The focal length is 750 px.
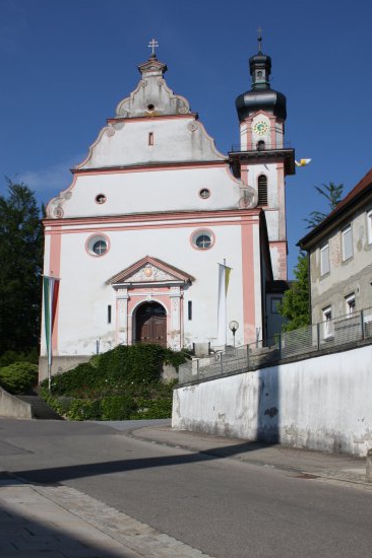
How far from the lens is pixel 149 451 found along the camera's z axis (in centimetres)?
1790

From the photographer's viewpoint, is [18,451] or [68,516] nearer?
[68,516]

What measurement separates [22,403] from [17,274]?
21.9 metres

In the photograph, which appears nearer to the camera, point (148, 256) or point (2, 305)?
point (148, 256)

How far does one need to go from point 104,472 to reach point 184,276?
2753 cm

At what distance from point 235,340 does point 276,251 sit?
62.8ft

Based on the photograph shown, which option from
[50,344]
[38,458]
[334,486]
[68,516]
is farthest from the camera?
[50,344]

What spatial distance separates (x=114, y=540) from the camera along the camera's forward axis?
277 inches

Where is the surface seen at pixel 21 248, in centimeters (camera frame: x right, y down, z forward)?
(-1233, -233, 5655)

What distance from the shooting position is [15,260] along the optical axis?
181 feet

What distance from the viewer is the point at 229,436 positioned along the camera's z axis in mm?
23348

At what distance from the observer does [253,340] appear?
39.1m

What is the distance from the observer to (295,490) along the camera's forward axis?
36.2 ft

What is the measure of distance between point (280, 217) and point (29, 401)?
28.2 m

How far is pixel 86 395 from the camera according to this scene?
36466 millimetres

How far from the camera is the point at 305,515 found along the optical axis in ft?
28.0

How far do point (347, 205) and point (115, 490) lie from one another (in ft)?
55.3

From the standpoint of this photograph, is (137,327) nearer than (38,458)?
No

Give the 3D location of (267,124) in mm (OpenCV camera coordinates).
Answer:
(6735, -12757, 62166)

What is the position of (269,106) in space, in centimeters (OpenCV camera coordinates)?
(707, -1460, 6367)

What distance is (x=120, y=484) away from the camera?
1159cm

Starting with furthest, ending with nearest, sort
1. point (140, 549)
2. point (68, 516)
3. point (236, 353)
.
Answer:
point (236, 353) > point (68, 516) > point (140, 549)

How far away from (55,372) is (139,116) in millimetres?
15554
